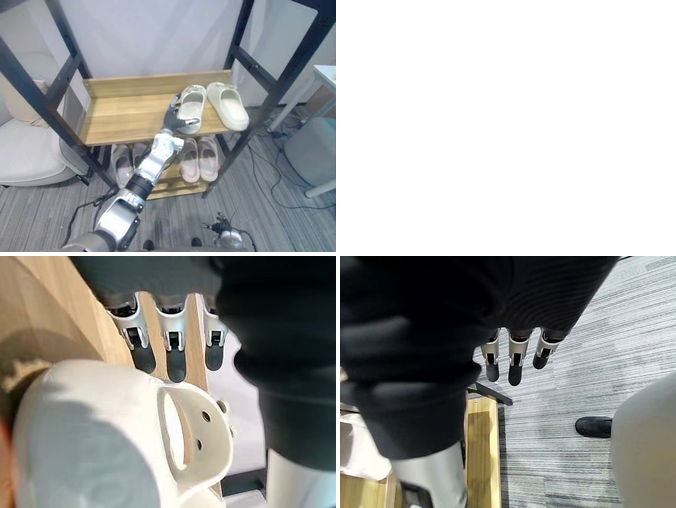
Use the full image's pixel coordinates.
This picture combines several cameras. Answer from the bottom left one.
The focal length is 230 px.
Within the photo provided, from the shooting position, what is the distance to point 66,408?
0.293ft

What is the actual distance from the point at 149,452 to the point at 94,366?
0.157ft

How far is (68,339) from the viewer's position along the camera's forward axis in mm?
121

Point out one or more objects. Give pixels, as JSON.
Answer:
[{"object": "slipper", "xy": [115, 477]}]

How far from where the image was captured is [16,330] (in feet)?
0.301

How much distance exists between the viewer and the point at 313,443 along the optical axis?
55mm

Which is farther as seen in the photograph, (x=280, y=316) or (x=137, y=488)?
(x=137, y=488)

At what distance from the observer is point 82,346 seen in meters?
0.131

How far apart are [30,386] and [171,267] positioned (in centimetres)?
6.5

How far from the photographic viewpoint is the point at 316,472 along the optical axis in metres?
0.060

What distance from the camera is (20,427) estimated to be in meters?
0.085

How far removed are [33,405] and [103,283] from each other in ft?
0.155

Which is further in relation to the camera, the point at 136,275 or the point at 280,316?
the point at 136,275

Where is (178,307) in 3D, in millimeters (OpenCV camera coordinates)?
(5, -33, 111)

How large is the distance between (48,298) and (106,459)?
0.071m

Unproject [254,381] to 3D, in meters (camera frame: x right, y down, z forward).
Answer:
(0.023, 0.000, 0.060)

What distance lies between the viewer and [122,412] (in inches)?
3.97

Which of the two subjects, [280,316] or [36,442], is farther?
[36,442]
